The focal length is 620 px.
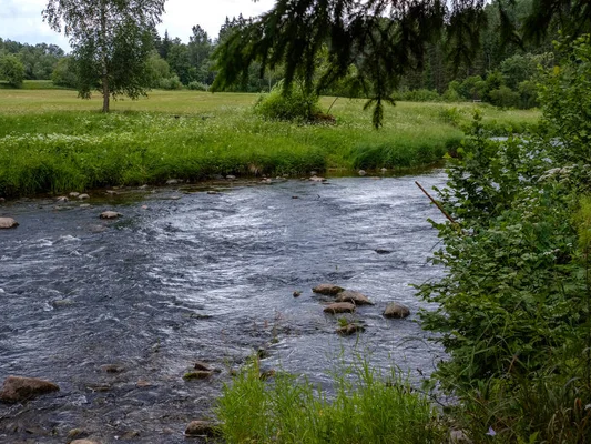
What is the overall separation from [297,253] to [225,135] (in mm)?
13925

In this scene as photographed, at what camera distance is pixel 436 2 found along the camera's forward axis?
4.26m

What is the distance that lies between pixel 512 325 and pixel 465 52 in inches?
80.7

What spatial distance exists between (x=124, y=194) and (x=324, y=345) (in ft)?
38.5

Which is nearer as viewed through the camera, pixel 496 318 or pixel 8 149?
pixel 496 318

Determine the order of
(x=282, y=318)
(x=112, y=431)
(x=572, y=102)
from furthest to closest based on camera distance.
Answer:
(x=572, y=102) → (x=282, y=318) → (x=112, y=431)

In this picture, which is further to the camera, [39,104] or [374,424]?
[39,104]

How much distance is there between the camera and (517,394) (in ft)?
12.0

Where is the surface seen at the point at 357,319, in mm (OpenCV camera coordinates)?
(766, 1197, 7671)

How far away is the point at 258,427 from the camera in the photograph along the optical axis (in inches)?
181

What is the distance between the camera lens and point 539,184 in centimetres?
810

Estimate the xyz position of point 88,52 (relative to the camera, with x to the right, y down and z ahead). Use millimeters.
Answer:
(-11856, -9673, 35952)

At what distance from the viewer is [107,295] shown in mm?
8942

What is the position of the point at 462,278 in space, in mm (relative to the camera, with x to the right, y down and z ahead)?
(1443, 483, 5338)

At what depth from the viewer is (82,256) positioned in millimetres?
10920

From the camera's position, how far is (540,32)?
4.58m

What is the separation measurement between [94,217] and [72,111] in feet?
76.0

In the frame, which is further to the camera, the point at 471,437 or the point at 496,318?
the point at 496,318

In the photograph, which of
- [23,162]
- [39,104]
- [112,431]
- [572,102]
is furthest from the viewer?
[39,104]

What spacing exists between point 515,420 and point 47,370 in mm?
4877

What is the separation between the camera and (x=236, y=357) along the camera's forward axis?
6681 mm

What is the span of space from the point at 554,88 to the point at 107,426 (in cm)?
891

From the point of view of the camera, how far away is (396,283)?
30.0 ft
